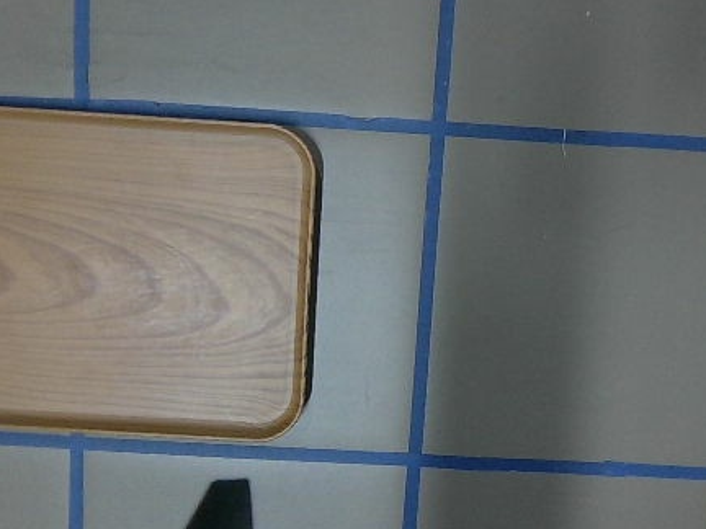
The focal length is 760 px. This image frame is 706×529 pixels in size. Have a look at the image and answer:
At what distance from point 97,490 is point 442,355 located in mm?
267

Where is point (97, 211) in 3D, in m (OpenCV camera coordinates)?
(-0.174, -0.037, 0.535)

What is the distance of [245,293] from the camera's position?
0.54 m

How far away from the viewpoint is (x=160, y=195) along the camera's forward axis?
530mm

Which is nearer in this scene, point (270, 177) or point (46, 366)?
point (270, 177)

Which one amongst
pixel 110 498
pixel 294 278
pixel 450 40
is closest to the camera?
pixel 450 40

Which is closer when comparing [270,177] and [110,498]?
[270,177]

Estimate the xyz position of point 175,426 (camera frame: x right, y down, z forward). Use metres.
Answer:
(-0.125, 0.115, 0.558)

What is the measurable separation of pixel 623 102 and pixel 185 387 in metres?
0.36

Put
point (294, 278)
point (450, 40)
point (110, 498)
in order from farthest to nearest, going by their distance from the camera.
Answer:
1. point (110, 498)
2. point (294, 278)
3. point (450, 40)

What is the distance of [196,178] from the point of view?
526 millimetres

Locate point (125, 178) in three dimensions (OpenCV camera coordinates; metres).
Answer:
(-0.155, -0.059, 0.530)

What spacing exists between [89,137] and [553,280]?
33.4 cm

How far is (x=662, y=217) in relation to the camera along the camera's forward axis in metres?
0.51

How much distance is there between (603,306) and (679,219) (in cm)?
8.0

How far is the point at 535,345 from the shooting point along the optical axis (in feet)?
1.75

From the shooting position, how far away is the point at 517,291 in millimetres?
528

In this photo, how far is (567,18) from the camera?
0.49 m

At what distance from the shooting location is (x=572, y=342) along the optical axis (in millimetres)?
531

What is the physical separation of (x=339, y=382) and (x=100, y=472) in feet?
0.60

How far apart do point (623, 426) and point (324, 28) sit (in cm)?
35.3

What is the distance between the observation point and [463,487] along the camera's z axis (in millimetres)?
556

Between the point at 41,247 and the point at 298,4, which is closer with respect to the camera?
the point at 298,4
